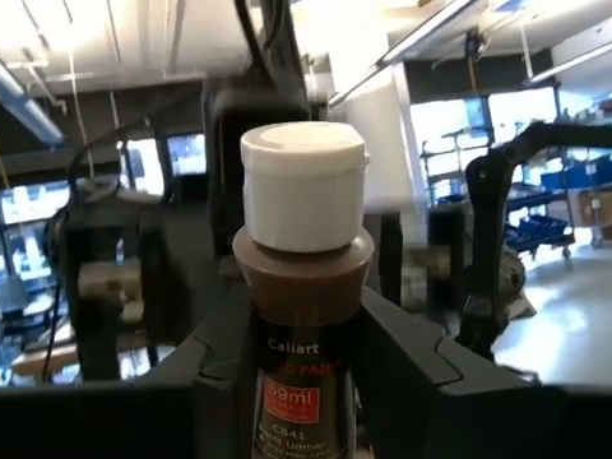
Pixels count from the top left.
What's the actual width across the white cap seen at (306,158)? about 0.024 meters
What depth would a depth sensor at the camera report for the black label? about 0.092 meters
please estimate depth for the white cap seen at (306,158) about 0.077 meters
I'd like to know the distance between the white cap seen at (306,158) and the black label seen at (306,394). about 0.052 meters
